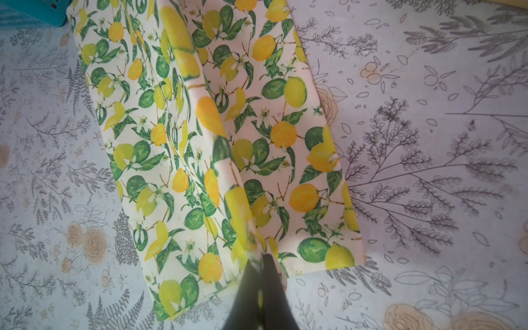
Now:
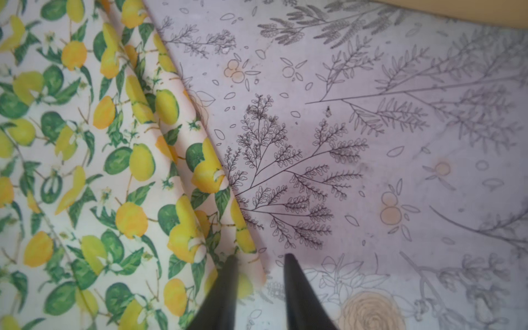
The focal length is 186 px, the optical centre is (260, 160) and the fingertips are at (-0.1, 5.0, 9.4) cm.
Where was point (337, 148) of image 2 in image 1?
[476, 163]
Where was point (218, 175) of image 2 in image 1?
[334, 158]
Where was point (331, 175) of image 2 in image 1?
[463, 189]
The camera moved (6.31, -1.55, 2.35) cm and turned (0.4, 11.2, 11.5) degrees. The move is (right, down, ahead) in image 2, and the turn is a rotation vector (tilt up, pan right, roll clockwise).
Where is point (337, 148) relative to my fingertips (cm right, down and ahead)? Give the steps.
In image 1: (476, 163)
Lens distortion: small
With the camera's turn undone = (476, 163) rotated by (-0.4, -11.2, -11.5) degrees = (403, 131)
Shift in x = 403 - 337 = 66 px
Pixels from centre = 403 - 260 = 143 px
Depth = (focal length * move right - pixels from centre * move ahead) / shift = (186 * 6.31 - 143 * 2.35) / 66 = (1173.66 - 336.05) / 66 = 837.61 / 66 = 12.7 cm
Right of the camera = (x - centre x) * depth / focal length = (337 - 260) * 12.7 / 186 = 5.3 cm
Down from the camera = (y - centre y) * depth / focal length = (148 - 160) * 12.7 / 186 = -0.8 cm
From the fingertips = (right, down, depth) - fingertips = (5.3, -0.8, 12.7) - (-0.1, 5.0, 9.4) = (5.4, -5.8, 3.3) cm
Between the fingers? no
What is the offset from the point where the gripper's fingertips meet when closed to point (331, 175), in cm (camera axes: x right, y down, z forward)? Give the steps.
In image 1: (463, 189)
Lens distortion: small
With the camera's turn undone = (463, 189) rotated by (-0.4, -11.2, -11.5) degrees = (398, 154)
Shift in x = 398 - 331 = 67 px
Pixels from centre = 398 - 260 = 138 px
Depth = (focal length * move right - pixels from centre * move ahead) / shift = (186 * 6.31 - 138 * 2.35) / 67 = (1173.66 - 324.3) / 67 = 849.36 / 67 = 12.7 cm
Right of the camera = (x - centre x) * depth / focal length = (331 - 260) * 12.7 / 186 = 4.8 cm
Down from the camera = (y - centre y) * depth / focal length = (175 - 160) * 12.7 / 186 = 1.0 cm
From the fingertips = (right, down, depth) - fingertips = (4.8, 1.0, 12.7) - (-0.1, 5.0, 9.4) = (4.9, -4.0, 3.3) cm
Between the fingers? no
